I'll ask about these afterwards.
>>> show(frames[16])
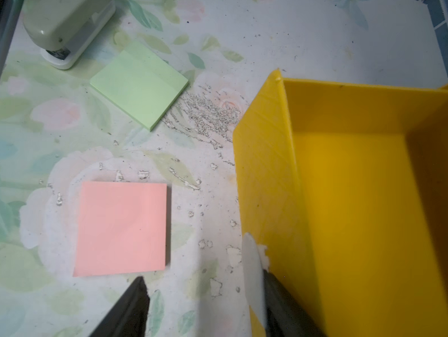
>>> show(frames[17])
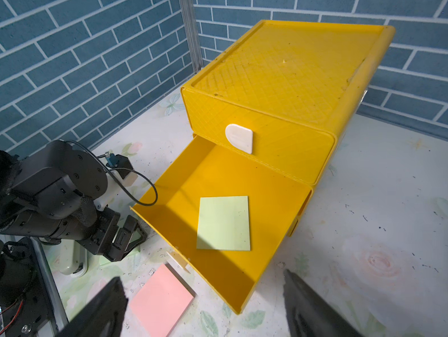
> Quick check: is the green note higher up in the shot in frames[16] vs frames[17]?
yes
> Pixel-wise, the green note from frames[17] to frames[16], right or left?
left
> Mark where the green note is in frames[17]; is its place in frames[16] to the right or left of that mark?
left
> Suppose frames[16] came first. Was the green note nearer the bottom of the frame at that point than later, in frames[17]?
no
